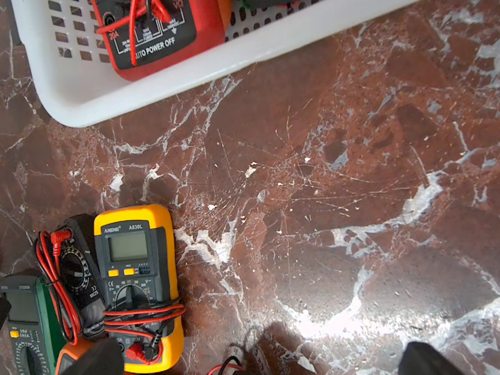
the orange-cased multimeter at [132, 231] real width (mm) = 70
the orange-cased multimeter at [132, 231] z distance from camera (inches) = 11
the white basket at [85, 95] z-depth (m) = 0.21
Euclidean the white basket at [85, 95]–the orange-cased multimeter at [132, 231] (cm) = 12
